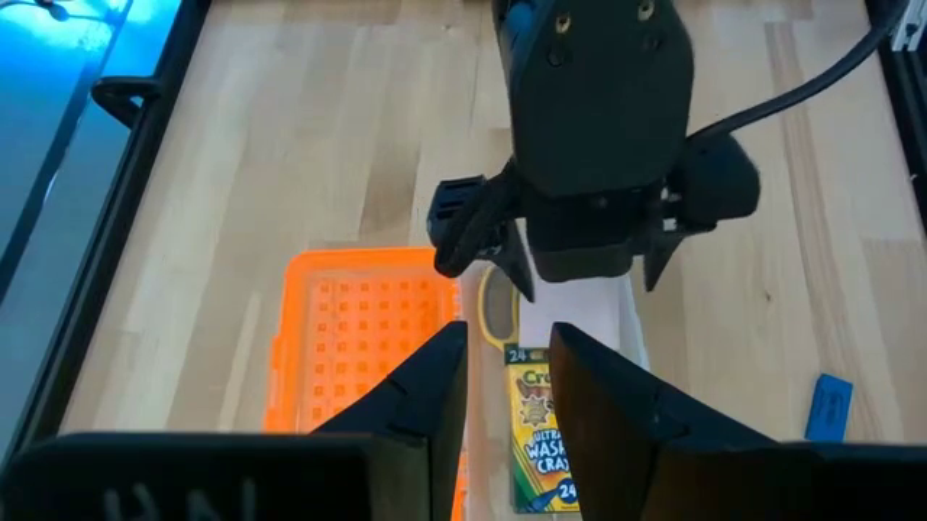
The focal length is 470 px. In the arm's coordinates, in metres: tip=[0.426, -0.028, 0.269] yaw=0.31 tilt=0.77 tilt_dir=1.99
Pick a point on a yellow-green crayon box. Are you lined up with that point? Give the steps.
Yellow-green crayon box: pixel (542, 479)
Going straight down, the gripper lands at: (522, 430)
Error right in the image ≈ 0.012 m
Error up in the image ≈ -0.031 m
Image right, in the arm's axes = (cos(yaw), sin(yaw)) = (cos(0.31), sin(0.31)) = (0.952, 0.305)
Image up, in the arm's axes = (-sin(yaw), cos(yaw)) = (-0.305, 0.952)
Move = error right · image right + error up · image up = 0.012 · (0.952, 0.305) + (-0.031) · (-0.305, 0.952) = (0.021, -0.026) m
Target = tip + move = (0.426, -0.028) + (0.021, -0.026) = (0.447, -0.054) m
Length of the move = √(0.021² + (-0.026)²) = 0.033 m
Lined up (within 0.02 m)? 0.033 ≥ 0.02, so no
